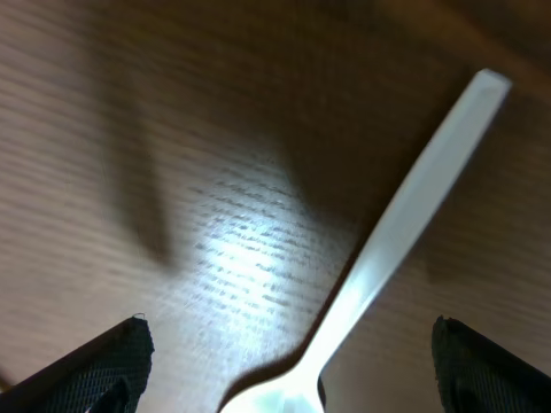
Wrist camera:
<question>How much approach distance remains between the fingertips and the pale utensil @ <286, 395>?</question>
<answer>1.6 cm</answer>
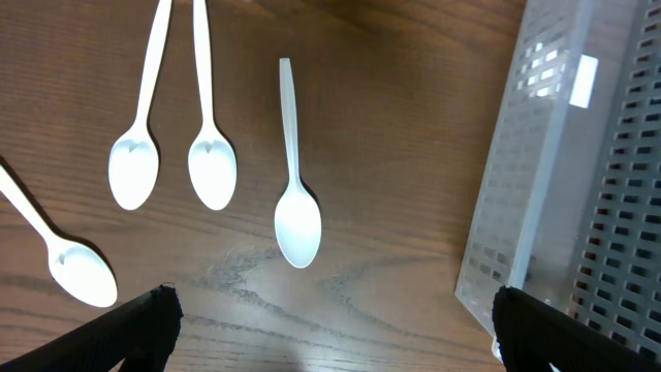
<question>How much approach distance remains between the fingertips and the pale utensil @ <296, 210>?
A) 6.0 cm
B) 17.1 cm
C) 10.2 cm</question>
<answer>B</answer>
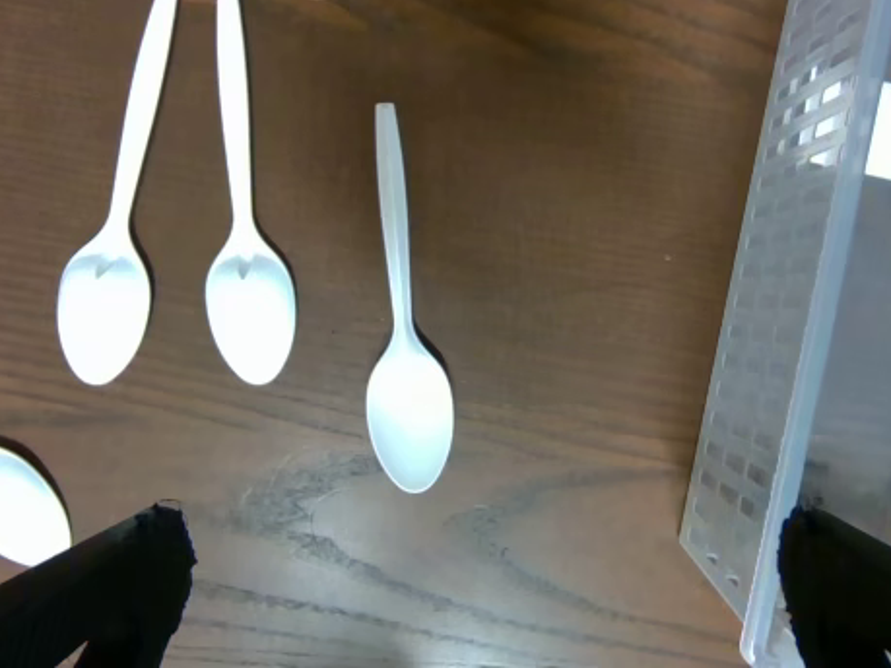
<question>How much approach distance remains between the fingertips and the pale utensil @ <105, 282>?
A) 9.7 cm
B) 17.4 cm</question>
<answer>B</answer>
